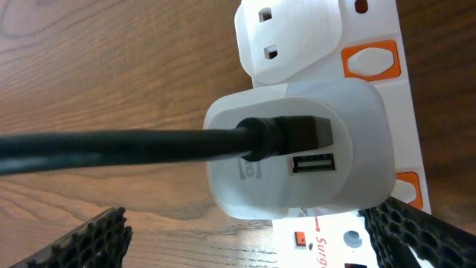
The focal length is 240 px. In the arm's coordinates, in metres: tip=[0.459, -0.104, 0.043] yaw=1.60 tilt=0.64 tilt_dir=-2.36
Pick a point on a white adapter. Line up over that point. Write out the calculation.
White adapter: pixel (335, 179)
Going straight down, the gripper lands at: (235, 221)
Error right in the picture ~ 0.037 m
Error up in the picture ~ 0.020 m
Picture right, in the arm's axes = (cos(yaw), sin(yaw)) = (cos(1.60), sin(1.60)) = (-0.029, 1.000)
Picture up, in the arm's axes = (-sin(yaw), cos(yaw)) = (-1.000, -0.029)
Move = error right * picture right + error up * picture up = 0.037 * (-0.029, 1.000) + 0.020 * (-1.000, -0.029) = (-0.021, 0.036) m
Target = tip + move = (0.459, -0.104) + (-0.021, 0.036) = (0.438, -0.068) m
Length of the move = sqrt((-0.021)**2 + 0.036**2) = 0.042 m
Already lined up (within 0.02 m)? 0.042 >= 0.02, so no
